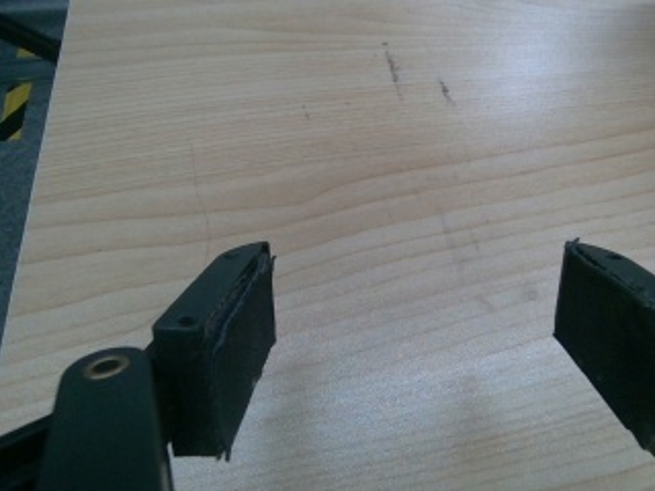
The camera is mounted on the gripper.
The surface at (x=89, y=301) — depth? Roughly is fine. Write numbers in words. fifteen centimetres
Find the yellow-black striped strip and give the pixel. (x=15, y=109)
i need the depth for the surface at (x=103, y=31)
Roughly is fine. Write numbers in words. twenty-one centimetres
